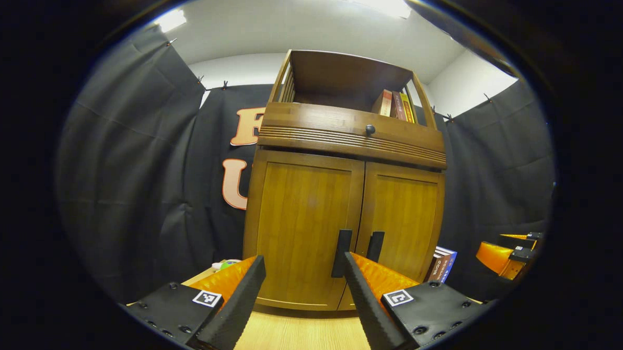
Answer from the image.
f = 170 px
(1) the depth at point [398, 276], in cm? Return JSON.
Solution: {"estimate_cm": 8.7}
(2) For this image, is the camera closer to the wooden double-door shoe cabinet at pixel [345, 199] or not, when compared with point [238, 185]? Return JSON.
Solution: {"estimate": true}
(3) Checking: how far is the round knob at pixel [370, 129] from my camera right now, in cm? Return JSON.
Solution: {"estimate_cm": 39.6}
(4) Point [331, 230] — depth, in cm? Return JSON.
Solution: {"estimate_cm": 38.4}
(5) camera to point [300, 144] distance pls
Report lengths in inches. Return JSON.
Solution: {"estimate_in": 16.0}
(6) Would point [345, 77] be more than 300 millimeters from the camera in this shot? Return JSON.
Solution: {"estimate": true}
